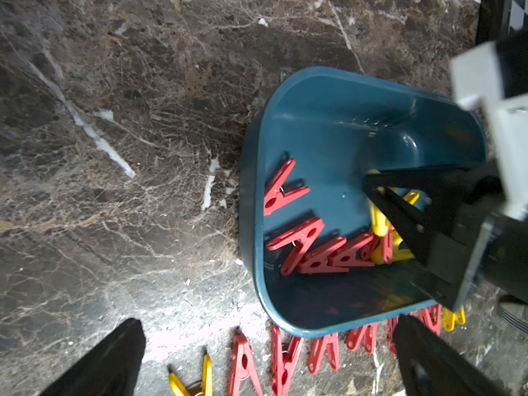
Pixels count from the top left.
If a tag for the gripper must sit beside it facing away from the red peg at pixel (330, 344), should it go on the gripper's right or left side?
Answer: left
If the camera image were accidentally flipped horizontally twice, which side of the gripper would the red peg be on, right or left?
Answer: right
